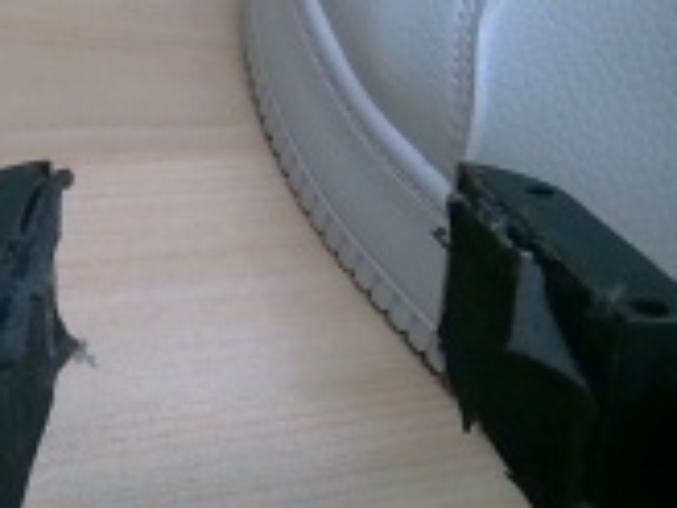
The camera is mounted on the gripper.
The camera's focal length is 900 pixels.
From the viewpoint of this photo, the surface at (x=579, y=55) is 5.8 inches away.
The additional distance from the camera to the surface at (x=179, y=477), beyond the surface at (x=43, y=278), is 2.1 inches.
Between the surface at (x=534, y=439) and the surface at (x=274, y=216), the more distant from the lens is the surface at (x=274, y=216).
